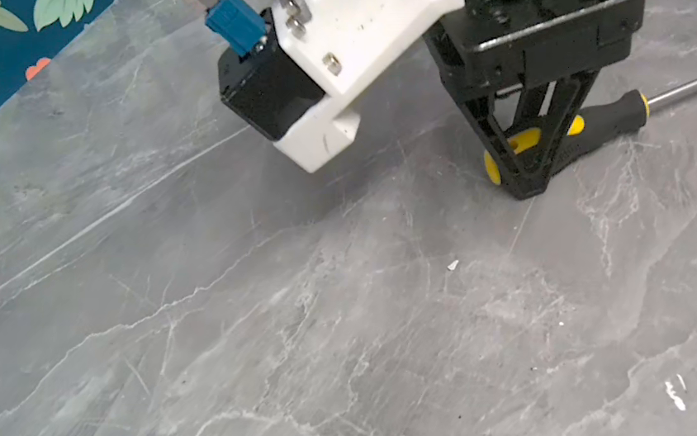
Does the point at <444, 173> fall at a range of less than 10 centimetres from the camera? True or false?
Answer: false
Taking the point at <15, 349> as the reference, how far behind it is the point at <68, 134> in depth (centimetres)?
Answer: Just about 15.7 centimetres.
I want to know how far the point at <215, 430> is from the camera. Use centimetres.
Answer: Somewhere near 25.3 centimetres.
From the camera, how far is the point at <326, 194> (centimetres)?
Answer: Roughly 33.4 centimetres from the viewpoint.
